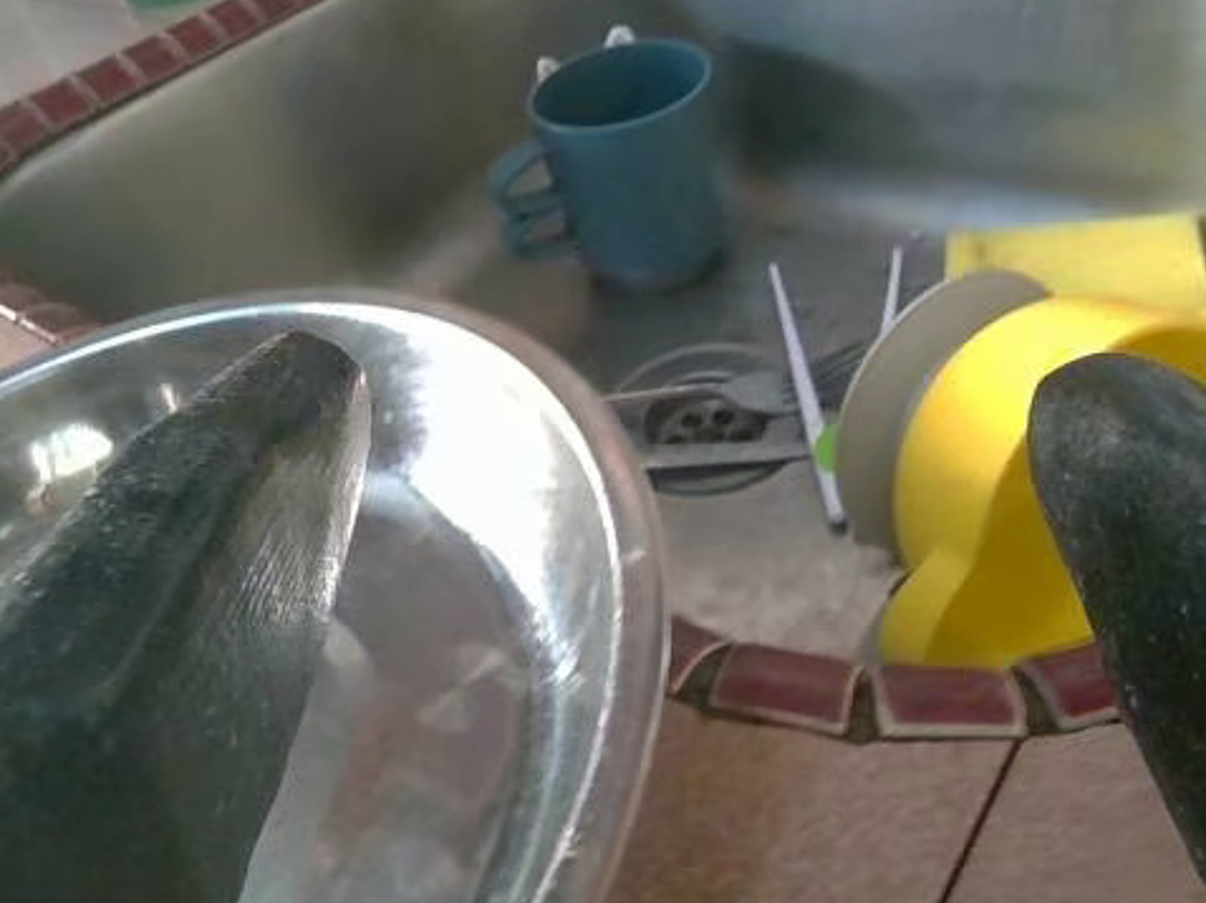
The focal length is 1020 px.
For someone opposite the camera, to bring the yellow cup closer to the dark blue mug, should I say move it to your right or left?
=> right
If this photo were cut into a left photo and a right photo, which one, left or right, would the yellow cup mostly fit into?
=> right
